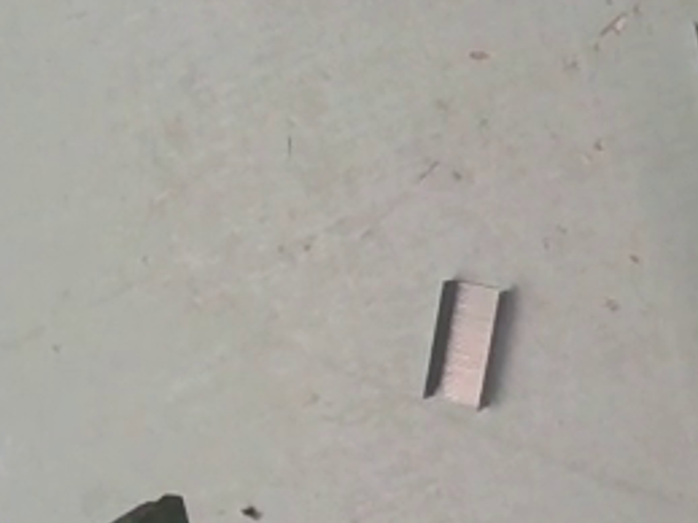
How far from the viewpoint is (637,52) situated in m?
0.238

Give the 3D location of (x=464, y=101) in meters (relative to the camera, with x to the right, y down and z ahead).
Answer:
(0.025, -0.034, 0.251)

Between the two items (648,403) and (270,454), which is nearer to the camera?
(648,403)

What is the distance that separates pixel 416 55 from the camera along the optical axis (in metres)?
0.255

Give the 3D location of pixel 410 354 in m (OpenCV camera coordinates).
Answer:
(0.014, 0.021, 0.256)

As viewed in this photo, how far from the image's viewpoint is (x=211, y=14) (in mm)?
272

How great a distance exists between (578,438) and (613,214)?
0.048 meters

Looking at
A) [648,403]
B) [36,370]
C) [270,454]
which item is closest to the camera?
[648,403]

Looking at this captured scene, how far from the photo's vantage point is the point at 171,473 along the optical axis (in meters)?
0.278

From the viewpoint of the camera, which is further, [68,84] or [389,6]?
[68,84]

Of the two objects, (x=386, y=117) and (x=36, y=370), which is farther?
(x=36, y=370)

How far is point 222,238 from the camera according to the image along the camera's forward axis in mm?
272

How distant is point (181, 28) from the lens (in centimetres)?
27.4

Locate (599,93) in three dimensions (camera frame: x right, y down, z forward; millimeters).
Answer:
(52, -34, 240)

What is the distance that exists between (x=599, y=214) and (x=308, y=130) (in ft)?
0.221

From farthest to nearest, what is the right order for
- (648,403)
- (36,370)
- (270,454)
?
1. (36,370)
2. (270,454)
3. (648,403)

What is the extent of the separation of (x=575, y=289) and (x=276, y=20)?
8.9 cm

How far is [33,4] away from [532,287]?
0.136m

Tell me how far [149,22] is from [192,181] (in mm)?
37

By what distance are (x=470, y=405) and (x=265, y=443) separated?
0.164 ft

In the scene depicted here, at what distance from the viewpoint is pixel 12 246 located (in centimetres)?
29.2

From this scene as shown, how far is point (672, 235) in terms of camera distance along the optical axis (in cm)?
23.5

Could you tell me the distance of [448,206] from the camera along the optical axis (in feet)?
0.828
